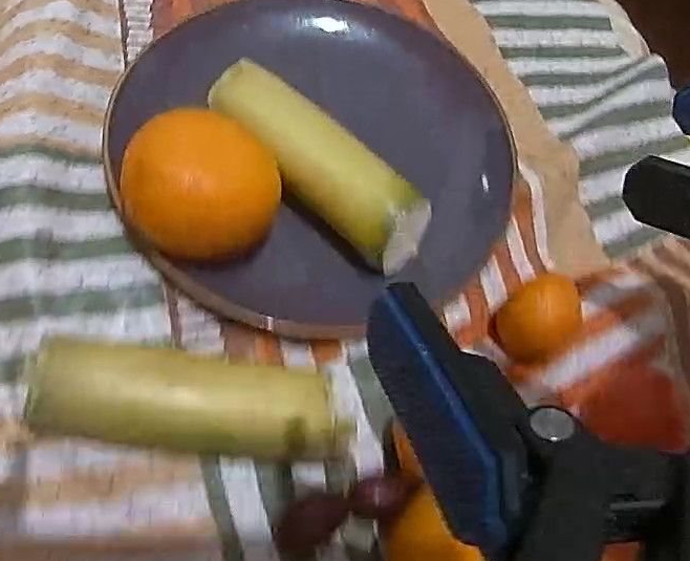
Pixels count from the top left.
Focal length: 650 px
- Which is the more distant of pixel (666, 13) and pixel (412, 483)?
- Pixel (666, 13)
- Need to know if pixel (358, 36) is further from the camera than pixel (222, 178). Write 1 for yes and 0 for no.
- 1
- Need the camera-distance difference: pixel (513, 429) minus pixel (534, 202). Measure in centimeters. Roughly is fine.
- About -23 centimetres
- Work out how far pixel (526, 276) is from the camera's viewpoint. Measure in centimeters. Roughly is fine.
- About 30 centimetres
